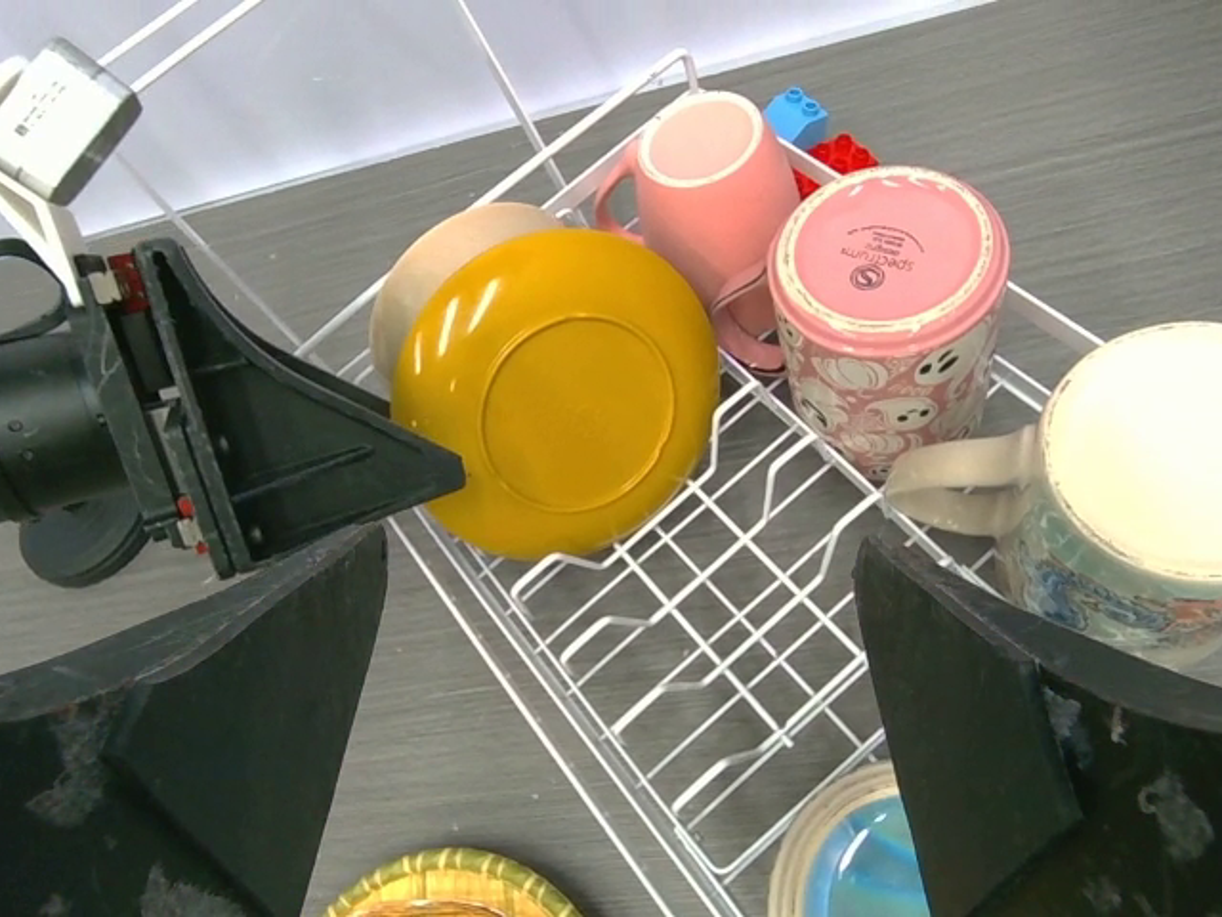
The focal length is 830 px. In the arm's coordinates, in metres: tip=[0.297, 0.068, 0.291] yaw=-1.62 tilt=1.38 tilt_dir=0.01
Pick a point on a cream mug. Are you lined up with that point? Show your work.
Cream mug: pixel (1180, 482)
Going straight down, the gripper lands at: (796, 766)
Gap right in the image ≈ 0.125 m
Gap up in the image ≈ 0.040 m
Image right, in the arm's axes = (cos(yaw), sin(yaw)) = (cos(-1.62), sin(-1.62)) = (-0.049, -0.999)
Image up, in the arm's axes = (-sin(yaw), cos(yaw)) = (0.999, -0.049)
Move = gap right * image right + gap up * image up = 0.125 * (-0.049, -0.999) + 0.040 * (0.999, -0.049) = (0.034, -0.127) m
New position = tip + move = (0.297, 0.068) + (0.034, -0.127) = (0.331, -0.059) m
Length of the move = sqrt(0.034^2 + (-0.127)^2) = 0.131 m
Lined up (within 0.02 m)? 0.131 >= 0.02, so no
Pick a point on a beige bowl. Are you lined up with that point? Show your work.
Beige bowl: pixel (482, 228)
Going straight down, the gripper lands at: (796, 766)
Gap right in the image ≈ -0.093 m
Gap up in the image ≈ 0.192 m
Image right, in the arm's axes = (cos(yaw), sin(yaw)) = (cos(-1.62), sin(-1.62)) = (-0.049, -0.999)
Image up, in the arm's axes = (-sin(yaw), cos(yaw)) = (0.999, -0.049)
Move = gap right * image right + gap up * image up = -0.093 * (-0.049, -0.999) + 0.192 * (0.999, -0.049) = (0.196, 0.083) m
New position = tip + move = (0.297, 0.068) + (0.196, 0.083) = (0.493, 0.151) m
Length of the move = sqrt(0.196^2 + 0.083^2) = 0.213 m
Lined up (within 0.02 m)? 0.213 >= 0.02, so no
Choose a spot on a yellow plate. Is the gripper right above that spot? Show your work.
Yellow plate: pixel (556, 373)
Going straight down, the gripper lands at: (796, 766)
Gap right in the image ≈ -0.069 m
Gap up in the image ≈ 0.135 m
Image right, in the arm's axes = (cos(yaw), sin(yaw)) = (cos(-1.62), sin(-1.62)) = (-0.049, -0.999)
Image up, in the arm's axes = (-sin(yaw), cos(yaw)) = (0.999, -0.049)
Move = gap right * image right + gap up * image up = -0.069 * (-0.049, -0.999) + 0.135 * (0.999, -0.049) = (0.138, 0.062) m
New position = tip + move = (0.297, 0.068) + (0.138, 0.062) = (0.435, 0.130) m
Length of the move = sqrt(0.138^2 + 0.062^2) = 0.151 m
Lined up (within 0.02 m)? 0.151 >= 0.02, so no
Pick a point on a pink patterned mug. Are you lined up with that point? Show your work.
Pink patterned mug: pixel (886, 268)
Going straight down, the gripper lands at: (796, 766)
Gap right in the image ≈ 0.065 m
Gap up in the image ≈ 0.147 m
Image right, in the arm's axes = (cos(yaw), sin(yaw)) = (cos(-1.62), sin(-1.62)) = (-0.049, -0.999)
Image up, in the arm's axes = (-sin(yaw), cos(yaw)) = (0.999, -0.049)
Move = gap right * image right + gap up * image up = 0.065 * (-0.049, -0.999) + 0.147 * (0.999, -0.049) = (0.144, -0.072) m
New position = tip + move = (0.297, 0.068) + (0.144, -0.072) = (0.441, -0.004) m
Length of the move = sqrt(0.144^2 + (-0.072)^2) = 0.161 m
Lined up (within 0.02 m)? 0.161 >= 0.02, so no
